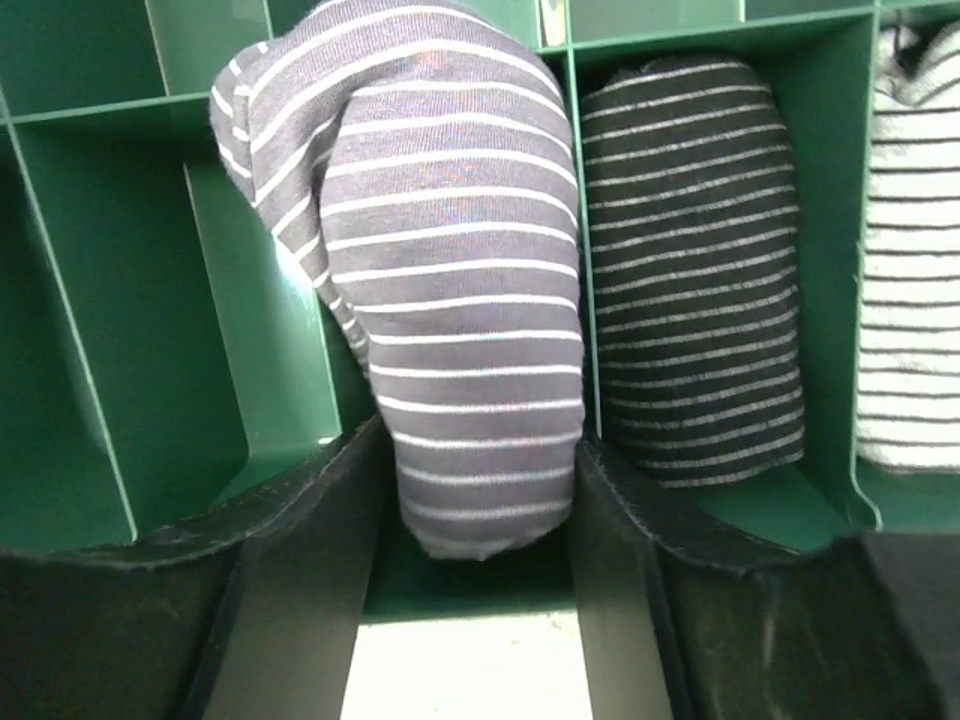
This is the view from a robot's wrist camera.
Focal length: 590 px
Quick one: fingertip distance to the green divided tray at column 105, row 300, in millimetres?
From the fingertips, the distance to the green divided tray at column 105, row 300 comes to 98mm.

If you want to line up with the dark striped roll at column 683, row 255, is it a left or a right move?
In the photo, the dark striped roll at column 683, row 255 is found to the right of the gripper.

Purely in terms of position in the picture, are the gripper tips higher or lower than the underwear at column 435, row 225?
In the picture, the gripper tips appear lower than the underwear at column 435, row 225.

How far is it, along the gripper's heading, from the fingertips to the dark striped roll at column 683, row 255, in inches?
The approach-axis offset between the TCP and the dark striped roll at column 683, row 255 is 0.9in.

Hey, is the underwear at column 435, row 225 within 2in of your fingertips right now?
Nope

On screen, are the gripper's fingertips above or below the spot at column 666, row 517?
The gripper's fingertips appear above the spot at column 666, row 517 in the picture.

